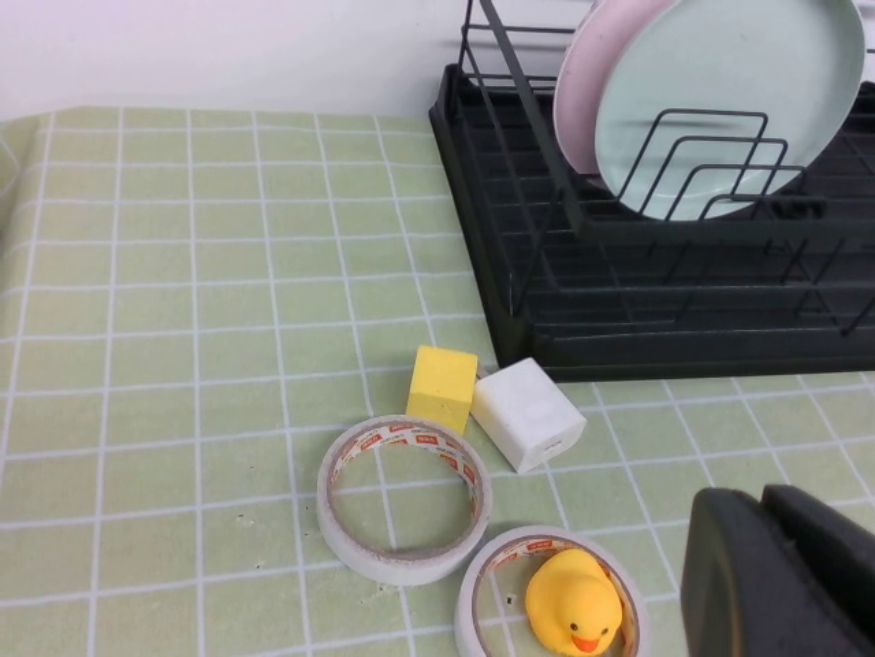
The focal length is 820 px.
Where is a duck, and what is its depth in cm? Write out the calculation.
Location: (574, 608)
Endpoints: (535, 633), (612, 581)
Span in the image = sqrt((612 - 535)**2 + (633 - 581)**2) = 93 px
Actual span ~ 4.6 cm
Distance from the camera = focal length * actual span / span in the image = 820 * 4.6 / 93 = 40.6 cm
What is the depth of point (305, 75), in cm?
69.5
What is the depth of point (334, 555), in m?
0.43
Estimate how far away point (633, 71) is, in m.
0.58
